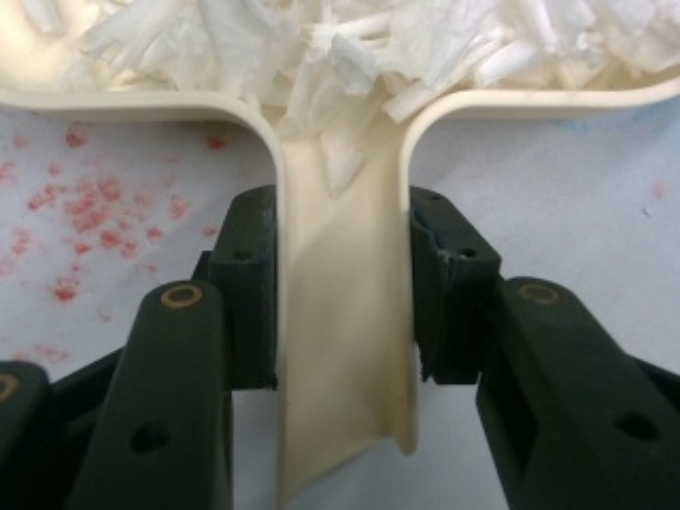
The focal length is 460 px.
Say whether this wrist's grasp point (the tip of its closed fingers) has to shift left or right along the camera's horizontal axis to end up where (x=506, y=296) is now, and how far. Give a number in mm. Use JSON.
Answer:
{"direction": "right", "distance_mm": 26}

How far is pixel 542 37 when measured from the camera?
0.09 meters

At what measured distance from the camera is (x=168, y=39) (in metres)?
0.09

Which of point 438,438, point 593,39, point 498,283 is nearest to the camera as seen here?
point 498,283

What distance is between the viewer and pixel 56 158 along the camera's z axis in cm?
10.4

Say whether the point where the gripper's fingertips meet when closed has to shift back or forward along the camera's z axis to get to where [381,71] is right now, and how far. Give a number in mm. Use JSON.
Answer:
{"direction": "back", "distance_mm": 18}

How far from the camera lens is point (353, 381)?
9.8cm

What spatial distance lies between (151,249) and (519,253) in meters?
0.09

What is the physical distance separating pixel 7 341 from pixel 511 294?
0.11 meters

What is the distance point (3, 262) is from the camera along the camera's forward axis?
10.5cm

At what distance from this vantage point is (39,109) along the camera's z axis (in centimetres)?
8.0

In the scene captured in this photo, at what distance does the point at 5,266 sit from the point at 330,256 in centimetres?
7.8

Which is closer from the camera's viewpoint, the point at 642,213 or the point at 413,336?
the point at 413,336

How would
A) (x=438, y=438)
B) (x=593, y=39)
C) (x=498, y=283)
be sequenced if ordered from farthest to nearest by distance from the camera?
1. (x=438, y=438)
2. (x=593, y=39)
3. (x=498, y=283)

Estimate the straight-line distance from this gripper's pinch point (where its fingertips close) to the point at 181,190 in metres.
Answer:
0.04

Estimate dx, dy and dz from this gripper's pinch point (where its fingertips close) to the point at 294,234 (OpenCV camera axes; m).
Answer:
(-0.008, 0.000, -0.011)

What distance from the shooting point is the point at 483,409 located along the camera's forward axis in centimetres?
7.5

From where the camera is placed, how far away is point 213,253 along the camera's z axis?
6.9 centimetres

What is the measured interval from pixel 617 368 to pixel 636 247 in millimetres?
82

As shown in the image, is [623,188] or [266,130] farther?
[623,188]

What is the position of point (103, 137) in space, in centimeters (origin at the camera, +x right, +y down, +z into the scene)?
(-5.6, -2.8, 10.5)

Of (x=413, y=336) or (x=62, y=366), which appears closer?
(x=413, y=336)

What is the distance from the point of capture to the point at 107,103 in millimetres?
80

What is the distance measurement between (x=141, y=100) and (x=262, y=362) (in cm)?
5.1

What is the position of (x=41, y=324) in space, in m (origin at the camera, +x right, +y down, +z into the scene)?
(-0.073, 0.017, 0.108)

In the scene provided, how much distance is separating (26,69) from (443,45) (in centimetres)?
8.5

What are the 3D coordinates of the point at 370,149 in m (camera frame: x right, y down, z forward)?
(0.006, -0.022, 0.098)
